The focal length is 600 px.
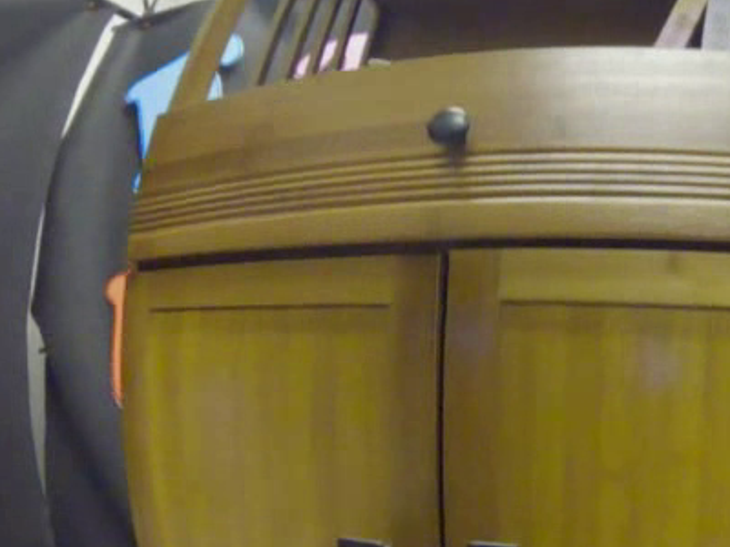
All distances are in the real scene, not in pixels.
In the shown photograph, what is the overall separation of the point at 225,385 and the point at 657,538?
0.982 ft

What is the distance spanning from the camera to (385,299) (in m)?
0.349

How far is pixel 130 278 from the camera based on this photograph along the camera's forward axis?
44.4cm

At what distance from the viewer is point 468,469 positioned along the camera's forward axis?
0.307 metres

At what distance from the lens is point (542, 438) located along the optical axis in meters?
0.293

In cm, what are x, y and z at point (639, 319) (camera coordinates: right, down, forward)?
(14.5, 2.6, 28.4)

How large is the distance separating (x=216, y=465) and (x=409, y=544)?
156 mm

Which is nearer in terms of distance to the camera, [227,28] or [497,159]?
[497,159]

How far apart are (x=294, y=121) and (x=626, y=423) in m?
0.321

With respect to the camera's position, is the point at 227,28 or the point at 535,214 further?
the point at 227,28

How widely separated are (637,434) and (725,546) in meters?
0.091

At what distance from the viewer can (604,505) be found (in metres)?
0.271

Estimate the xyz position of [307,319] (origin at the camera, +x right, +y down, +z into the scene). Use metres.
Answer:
(-0.037, 0.032, 0.372)

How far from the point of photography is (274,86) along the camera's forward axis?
1.431 ft

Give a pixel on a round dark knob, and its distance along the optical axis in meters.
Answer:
(449, 124), 0.338 meters

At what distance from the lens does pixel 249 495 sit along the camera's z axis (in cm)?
37.3

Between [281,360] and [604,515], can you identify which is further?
[281,360]

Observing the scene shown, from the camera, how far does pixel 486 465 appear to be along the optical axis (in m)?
0.303
